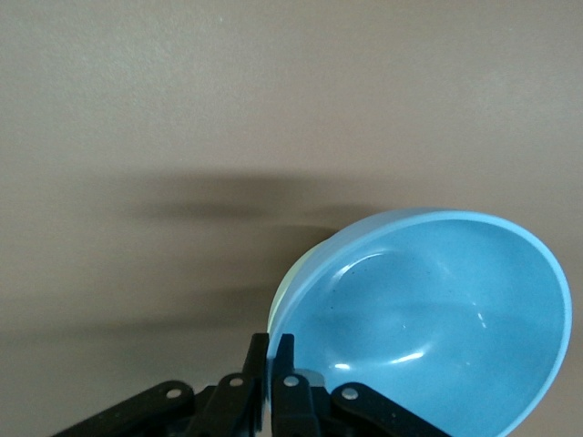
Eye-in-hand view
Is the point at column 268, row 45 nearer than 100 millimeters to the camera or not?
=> No.
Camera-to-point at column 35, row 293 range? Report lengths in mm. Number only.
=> 222
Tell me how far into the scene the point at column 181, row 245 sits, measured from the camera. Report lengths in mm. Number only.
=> 235
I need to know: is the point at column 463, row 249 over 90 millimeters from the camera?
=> Yes.
